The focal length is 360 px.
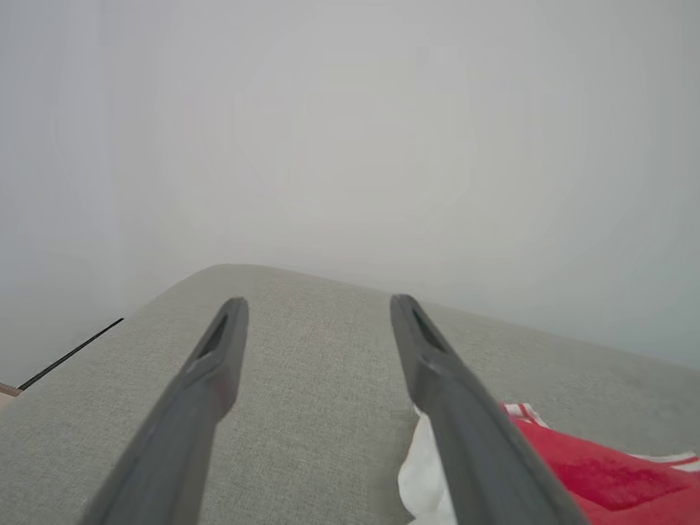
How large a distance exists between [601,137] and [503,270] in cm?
24.7

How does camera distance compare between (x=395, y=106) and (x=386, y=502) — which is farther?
(x=395, y=106)

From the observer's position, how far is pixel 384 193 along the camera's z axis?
0.62 m

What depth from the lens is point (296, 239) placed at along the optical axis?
0.67 meters

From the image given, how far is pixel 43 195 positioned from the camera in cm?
60.4

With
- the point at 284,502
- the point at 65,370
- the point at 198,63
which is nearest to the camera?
the point at 284,502

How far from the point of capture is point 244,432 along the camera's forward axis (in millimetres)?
267

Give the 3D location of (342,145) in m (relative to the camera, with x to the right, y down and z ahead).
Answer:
(-0.014, -0.198, 0.600)

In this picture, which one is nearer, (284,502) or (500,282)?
(284,502)

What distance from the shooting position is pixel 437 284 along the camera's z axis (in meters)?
0.66

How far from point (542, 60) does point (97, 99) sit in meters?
0.78

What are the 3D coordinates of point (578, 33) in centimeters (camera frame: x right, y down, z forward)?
(32.0, -32.2, 50.2)

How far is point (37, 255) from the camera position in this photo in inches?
24.74

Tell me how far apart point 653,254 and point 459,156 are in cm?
35.1

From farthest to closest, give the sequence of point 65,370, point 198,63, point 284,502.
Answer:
1. point 198,63
2. point 65,370
3. point 284,502

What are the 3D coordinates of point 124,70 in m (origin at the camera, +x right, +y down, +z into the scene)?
(-0.419, -0.358, 0.614)

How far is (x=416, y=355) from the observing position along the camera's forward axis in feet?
0.27

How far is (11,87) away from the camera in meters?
0.51

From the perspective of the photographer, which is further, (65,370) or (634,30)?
(634,30)

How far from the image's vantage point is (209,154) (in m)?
0.65

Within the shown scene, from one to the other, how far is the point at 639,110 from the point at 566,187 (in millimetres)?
140

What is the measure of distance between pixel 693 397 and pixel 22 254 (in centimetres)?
99.9

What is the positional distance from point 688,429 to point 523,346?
15.4cm
